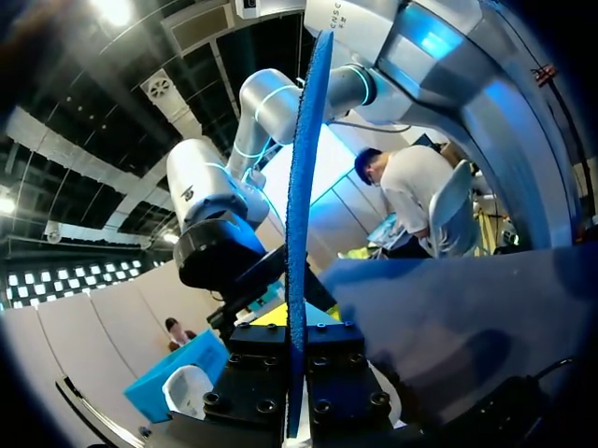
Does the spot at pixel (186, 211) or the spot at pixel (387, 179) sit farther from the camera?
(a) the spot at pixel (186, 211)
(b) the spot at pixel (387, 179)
b
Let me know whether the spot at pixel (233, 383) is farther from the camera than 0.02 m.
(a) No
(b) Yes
b
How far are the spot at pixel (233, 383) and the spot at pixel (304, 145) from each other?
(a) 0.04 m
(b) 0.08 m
b
